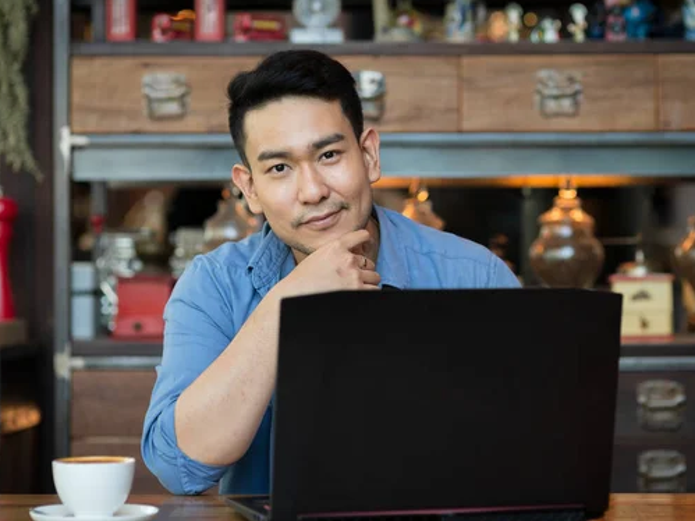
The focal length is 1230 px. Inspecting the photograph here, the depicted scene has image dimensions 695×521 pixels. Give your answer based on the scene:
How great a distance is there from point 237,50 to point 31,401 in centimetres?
109

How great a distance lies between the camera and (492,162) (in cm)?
311

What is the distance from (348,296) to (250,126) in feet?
2.03

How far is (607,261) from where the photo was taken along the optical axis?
3.42m

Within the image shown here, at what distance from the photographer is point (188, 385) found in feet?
4.94

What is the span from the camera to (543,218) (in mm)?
3318

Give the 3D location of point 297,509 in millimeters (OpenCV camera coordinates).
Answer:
(-44, 219, 1086)

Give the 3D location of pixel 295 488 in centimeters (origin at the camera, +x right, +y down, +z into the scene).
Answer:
(-5, 20, 108)

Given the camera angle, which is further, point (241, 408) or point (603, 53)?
point (603, 53)

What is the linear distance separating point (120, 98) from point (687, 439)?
5.34 feet

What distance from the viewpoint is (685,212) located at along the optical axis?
3.41 meters

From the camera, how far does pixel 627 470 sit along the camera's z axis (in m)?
2.98

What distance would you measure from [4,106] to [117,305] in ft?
2.05

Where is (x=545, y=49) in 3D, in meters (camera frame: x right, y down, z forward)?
(0.50, -0.53, 3.09)

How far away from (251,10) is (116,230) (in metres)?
0.72

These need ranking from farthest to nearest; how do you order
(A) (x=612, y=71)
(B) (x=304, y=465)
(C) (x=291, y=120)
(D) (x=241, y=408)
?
(A) (x=612, y=71) → (C) (x=291, y=120) → (D) (x=241, y=408) → (B) (x=304, y=465)

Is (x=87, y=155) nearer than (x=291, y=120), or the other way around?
(x=291, y=120)

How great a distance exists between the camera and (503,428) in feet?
3.63

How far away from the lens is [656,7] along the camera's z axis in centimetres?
338

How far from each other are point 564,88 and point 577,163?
7.6 inches

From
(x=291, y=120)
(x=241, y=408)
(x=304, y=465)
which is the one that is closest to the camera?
(x=304, y=465)

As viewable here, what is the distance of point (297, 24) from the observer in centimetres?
337

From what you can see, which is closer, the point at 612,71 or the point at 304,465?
the point at 304,465
